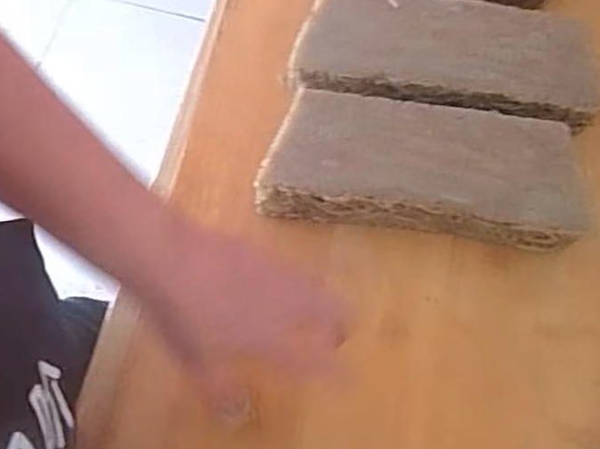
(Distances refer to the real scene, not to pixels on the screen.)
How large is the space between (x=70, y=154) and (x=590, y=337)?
14.74 inches

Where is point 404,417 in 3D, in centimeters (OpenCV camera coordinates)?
(7.1, 13.1, 45.6)

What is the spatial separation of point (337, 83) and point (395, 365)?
0.672 feet

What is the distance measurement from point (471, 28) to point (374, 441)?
30.4 cm

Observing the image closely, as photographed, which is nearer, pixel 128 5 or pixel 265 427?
pixel 265 427

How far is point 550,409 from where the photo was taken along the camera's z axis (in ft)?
1.505

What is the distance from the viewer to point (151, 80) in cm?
149.9

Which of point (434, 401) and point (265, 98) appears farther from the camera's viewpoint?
point (265, 98)

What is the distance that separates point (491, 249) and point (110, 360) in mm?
285

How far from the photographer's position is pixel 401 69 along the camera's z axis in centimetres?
48.0

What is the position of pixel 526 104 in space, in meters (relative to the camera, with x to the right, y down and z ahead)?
(0.162, -0.086, 0.477)

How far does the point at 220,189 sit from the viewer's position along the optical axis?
0.498m

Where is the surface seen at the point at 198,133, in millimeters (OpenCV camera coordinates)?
(-81, -72, 524)

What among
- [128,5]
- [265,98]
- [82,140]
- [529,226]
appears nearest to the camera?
[82,140]

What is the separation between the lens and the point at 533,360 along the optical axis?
1.544 ft

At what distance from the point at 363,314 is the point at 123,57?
1.186 meters

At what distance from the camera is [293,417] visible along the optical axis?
18.01 inches

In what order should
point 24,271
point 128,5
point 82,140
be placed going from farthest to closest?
1. point 128,5
2. point 82,140
3. point 24,271

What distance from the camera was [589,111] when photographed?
1.551ft

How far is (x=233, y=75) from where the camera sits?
542mm

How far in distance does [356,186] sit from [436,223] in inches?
2.61

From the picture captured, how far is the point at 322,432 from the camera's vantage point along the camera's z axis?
0.455 meters

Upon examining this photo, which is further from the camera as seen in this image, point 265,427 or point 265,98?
point 265,98
